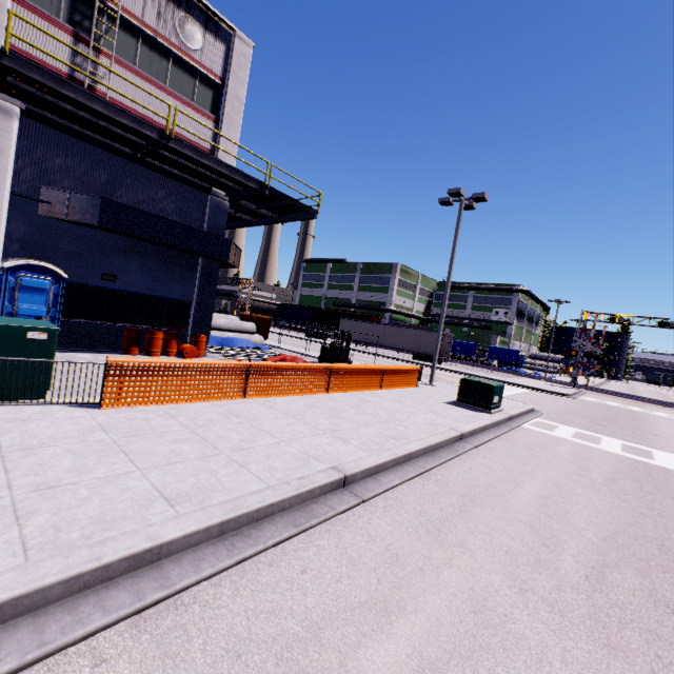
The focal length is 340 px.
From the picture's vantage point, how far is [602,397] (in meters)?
31.0

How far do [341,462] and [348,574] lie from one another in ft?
7.52

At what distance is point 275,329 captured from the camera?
208ft

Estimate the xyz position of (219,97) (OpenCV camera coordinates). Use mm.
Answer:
(-5436, -11092, 15602)

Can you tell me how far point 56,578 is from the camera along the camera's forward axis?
267 centimetres

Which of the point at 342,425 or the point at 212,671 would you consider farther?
the point at 342,425

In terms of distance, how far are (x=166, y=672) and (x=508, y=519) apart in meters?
4.97

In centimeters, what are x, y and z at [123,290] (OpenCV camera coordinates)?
(-872, -192, 1378)

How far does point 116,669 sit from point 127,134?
47.4 ft

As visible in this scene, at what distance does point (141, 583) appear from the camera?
2998 millimetres

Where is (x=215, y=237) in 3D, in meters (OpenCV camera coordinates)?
(-5.35, -4.38, 14.83)

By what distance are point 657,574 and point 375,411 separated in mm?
6479

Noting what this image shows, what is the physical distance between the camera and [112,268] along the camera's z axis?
525 inches

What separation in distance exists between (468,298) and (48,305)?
6615 centimetres

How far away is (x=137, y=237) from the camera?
12.9 meters

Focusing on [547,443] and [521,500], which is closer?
[521,500]

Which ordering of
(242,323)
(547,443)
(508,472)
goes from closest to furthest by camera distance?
1. (508,472)
2. (547,443)
3. (242,323)

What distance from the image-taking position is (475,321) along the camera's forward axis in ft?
214

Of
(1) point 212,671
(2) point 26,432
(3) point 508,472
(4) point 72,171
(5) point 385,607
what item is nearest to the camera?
(1) point 212,671

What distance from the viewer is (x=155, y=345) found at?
45.7 feet

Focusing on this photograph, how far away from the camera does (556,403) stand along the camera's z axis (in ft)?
68.7

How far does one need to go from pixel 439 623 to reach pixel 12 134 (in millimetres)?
8532

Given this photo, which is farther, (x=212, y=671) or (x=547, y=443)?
(x=547, y=443)
